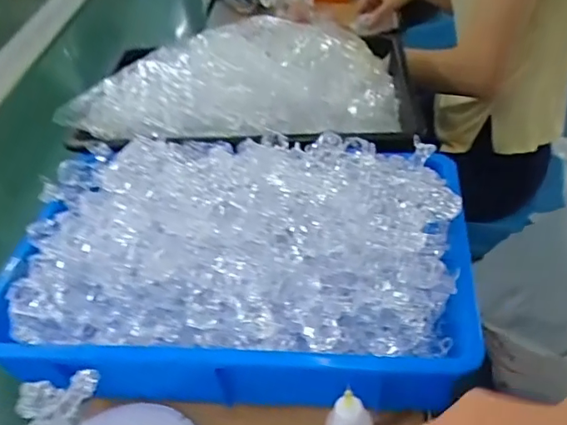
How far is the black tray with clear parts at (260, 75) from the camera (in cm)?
62.6
